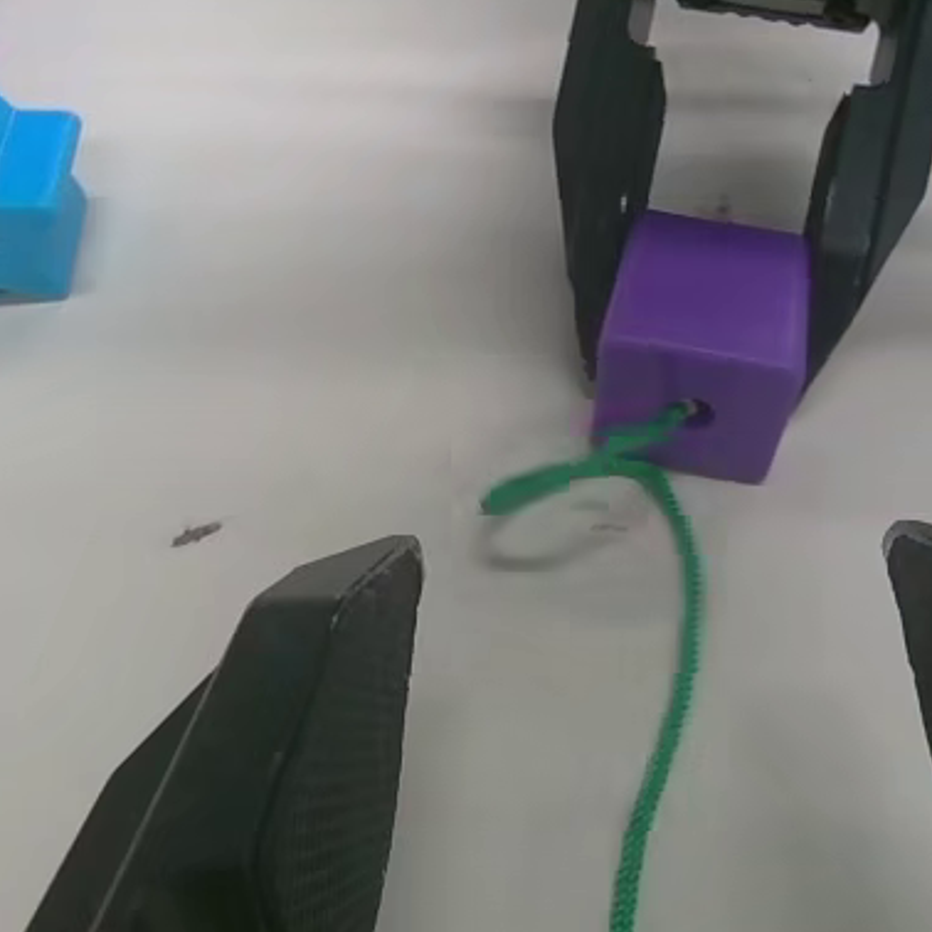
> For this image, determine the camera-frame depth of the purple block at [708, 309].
The depth is 14.1 centimeters.
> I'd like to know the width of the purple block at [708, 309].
I'd put it at 2.9 centimeters.
